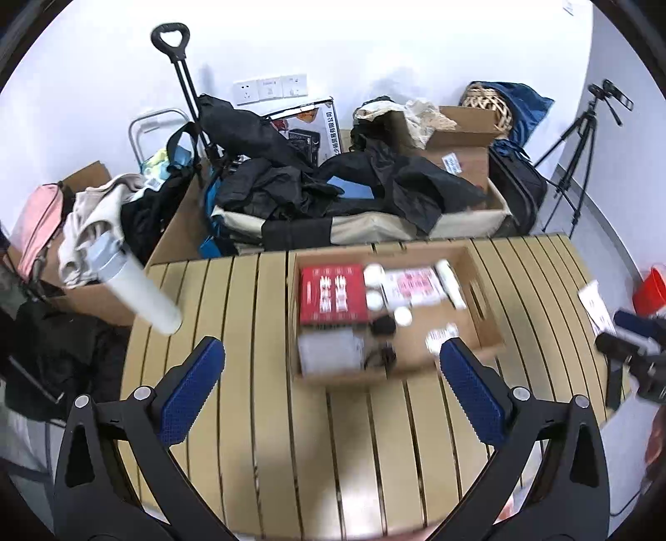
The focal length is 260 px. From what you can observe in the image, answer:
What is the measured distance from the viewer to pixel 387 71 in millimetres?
658

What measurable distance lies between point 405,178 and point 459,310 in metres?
0.273

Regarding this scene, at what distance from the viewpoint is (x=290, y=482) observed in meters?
0.262

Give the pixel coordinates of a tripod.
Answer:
(583, 146)

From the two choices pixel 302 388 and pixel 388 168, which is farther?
pixel 388 168

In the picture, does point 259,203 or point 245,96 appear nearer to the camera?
point 259,203

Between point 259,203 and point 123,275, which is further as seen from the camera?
point 259,203

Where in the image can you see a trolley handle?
(171, 42)

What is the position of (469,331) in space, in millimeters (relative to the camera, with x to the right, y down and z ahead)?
(240, 115, 387)

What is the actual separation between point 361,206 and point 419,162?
0.239 m

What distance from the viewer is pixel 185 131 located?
0.635 metres

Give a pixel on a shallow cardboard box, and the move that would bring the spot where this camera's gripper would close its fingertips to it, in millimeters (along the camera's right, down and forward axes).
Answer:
(483, 300), offset (253, 23, 239)

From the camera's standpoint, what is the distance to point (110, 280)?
10.35 inches

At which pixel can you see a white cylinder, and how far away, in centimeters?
(142, 296), 32.0 centimeters

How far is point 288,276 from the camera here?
1.576 ft

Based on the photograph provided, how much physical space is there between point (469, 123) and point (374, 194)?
1.266 feet

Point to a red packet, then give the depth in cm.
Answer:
[333, 289], 41.5 cm

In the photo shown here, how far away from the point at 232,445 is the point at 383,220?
0.509 meters

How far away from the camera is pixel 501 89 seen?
23.05 inches

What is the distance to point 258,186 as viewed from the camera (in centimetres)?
57.2

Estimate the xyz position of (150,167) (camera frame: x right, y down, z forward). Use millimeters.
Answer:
(-542, -294, 589)

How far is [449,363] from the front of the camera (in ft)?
0.305
